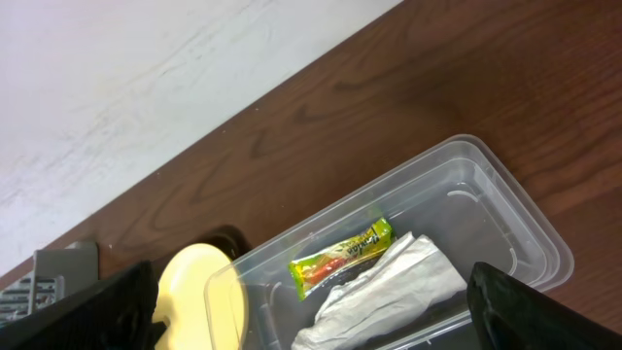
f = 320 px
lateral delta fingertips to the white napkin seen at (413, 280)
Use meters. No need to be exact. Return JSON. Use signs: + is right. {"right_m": 0.11}
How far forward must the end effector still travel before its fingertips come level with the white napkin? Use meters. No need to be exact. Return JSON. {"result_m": 0.18}
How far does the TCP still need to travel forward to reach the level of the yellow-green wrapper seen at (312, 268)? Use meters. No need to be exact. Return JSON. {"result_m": 0.21}
